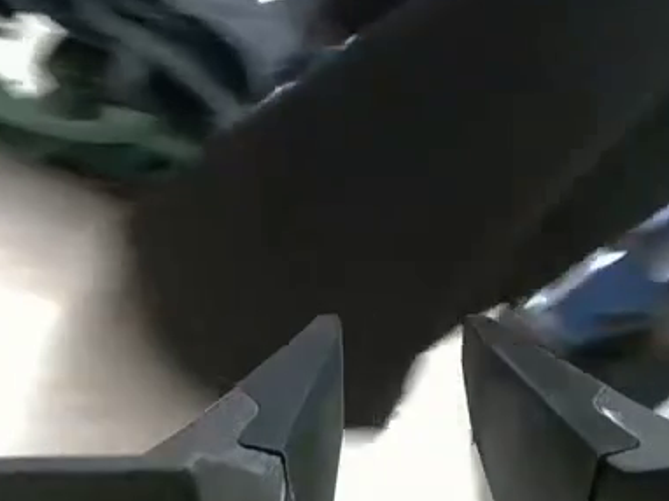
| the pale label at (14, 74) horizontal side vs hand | Left |
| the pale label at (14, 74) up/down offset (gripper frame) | Up by 3.6 cm |
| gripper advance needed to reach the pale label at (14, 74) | 26.7 cm |
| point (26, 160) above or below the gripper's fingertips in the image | Above |
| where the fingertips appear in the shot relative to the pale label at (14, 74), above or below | Below |
